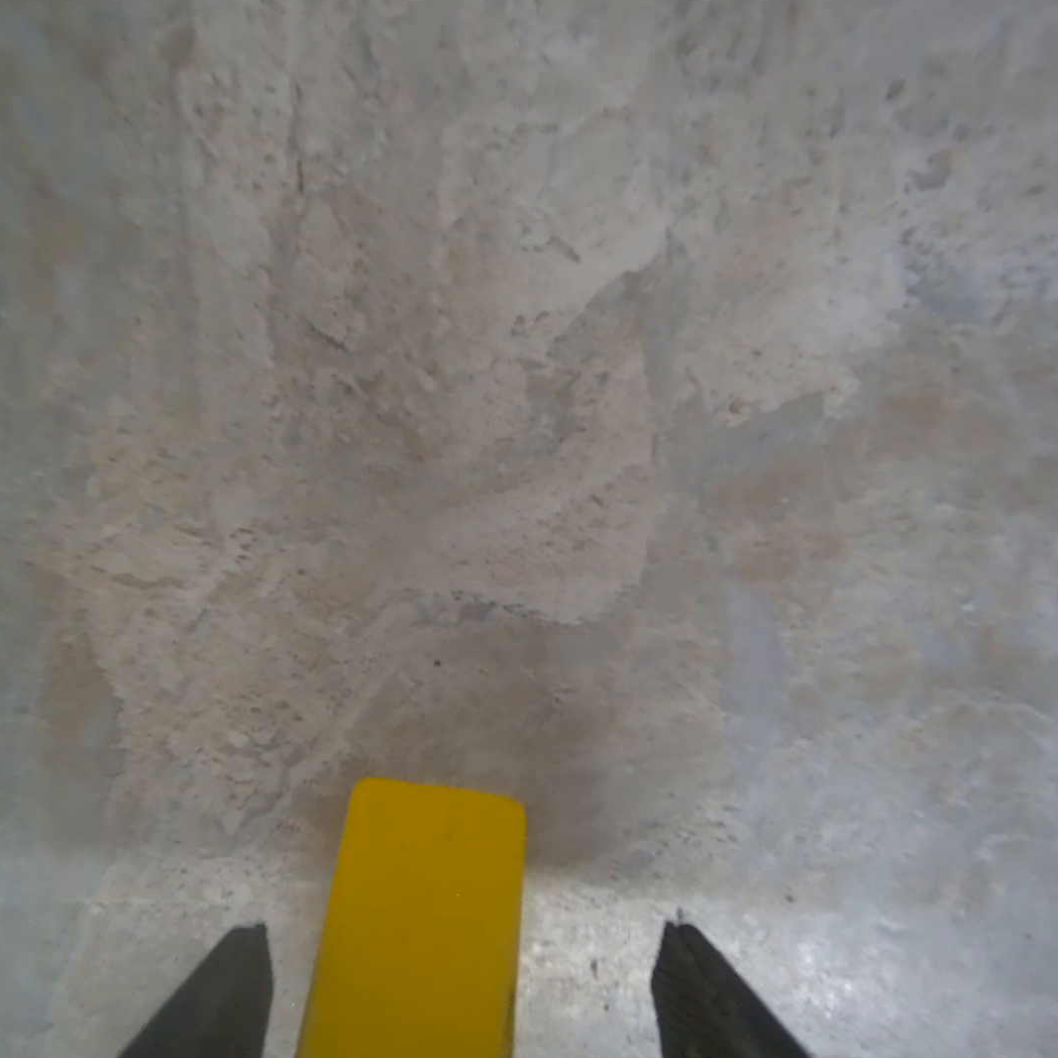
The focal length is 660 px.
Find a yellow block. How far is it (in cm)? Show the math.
Position in the image: (413, 983)
Edge pixels: (322, 935), (516, 963)
Size in the image = sqrt((516 - 322)^2 + (963 - 935)^2) = 196 px
Physical size ≈ 2.8 cm
Depth = focal length * physical size / size in the image = 660 * 2.8 / 196 = 9.4 cm
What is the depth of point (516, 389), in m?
0.105
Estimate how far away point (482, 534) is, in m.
0.108
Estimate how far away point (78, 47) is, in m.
0.102
